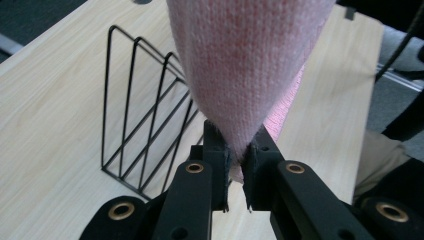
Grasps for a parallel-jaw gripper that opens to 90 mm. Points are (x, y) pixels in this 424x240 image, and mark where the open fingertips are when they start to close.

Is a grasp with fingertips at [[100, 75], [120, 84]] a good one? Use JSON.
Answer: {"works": true}

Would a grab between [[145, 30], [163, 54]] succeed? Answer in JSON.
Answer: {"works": false, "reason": "misses"}

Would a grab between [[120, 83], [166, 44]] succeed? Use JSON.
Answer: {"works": true}

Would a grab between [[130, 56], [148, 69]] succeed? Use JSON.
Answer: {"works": true}

